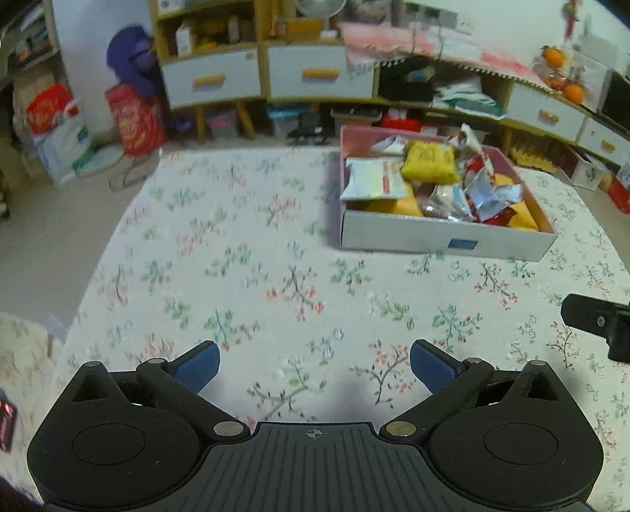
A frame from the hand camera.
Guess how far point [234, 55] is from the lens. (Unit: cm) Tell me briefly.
Somewhere near 76.0 cm.

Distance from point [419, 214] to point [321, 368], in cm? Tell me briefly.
~17.0 cm

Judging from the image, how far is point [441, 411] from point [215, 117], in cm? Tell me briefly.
My estimate is 120.6 cm.

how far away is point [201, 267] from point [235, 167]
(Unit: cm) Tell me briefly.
Estimated: 18.1 cm.

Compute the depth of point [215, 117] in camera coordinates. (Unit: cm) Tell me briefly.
Its depth is about 99.4 cm.

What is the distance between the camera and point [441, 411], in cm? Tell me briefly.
Maybe 6.6 cm.

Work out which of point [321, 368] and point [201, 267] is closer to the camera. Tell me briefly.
Pretty sure it's point [321, 368].

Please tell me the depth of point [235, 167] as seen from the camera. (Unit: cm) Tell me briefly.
Point [235, 167] sits about 39.1 cm away.

